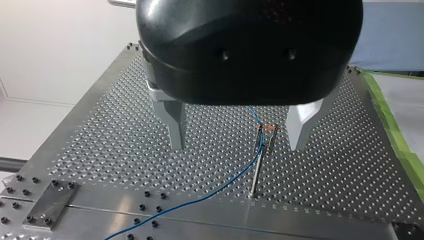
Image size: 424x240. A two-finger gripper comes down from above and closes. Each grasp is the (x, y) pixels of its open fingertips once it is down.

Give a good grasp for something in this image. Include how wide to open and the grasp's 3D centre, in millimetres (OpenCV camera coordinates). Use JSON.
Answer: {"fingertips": [[250, 136], [281, 142]], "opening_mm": 51, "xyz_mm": [83, 17, 500]}

